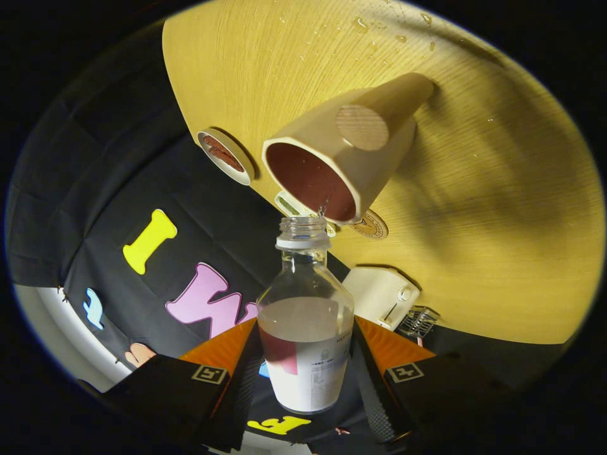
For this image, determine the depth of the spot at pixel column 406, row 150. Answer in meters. That's 0.146 m.
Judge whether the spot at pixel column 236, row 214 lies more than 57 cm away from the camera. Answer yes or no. yes
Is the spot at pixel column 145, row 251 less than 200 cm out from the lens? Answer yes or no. yes
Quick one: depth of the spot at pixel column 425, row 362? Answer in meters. About 0.063 m.
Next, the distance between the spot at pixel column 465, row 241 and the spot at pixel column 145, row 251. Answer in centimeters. Estimated: 99.7 cm.
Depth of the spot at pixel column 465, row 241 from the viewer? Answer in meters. It's about 0.202 m away.
